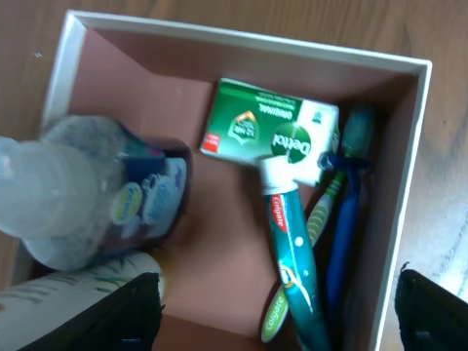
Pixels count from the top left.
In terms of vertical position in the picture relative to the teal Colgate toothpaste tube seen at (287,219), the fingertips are further down.
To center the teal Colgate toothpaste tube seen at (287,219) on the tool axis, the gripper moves 1.1 centimetres right and 4.2 centimetres down.
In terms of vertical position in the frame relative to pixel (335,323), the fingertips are further up.
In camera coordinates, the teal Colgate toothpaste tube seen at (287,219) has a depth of 20.3 centimetres.
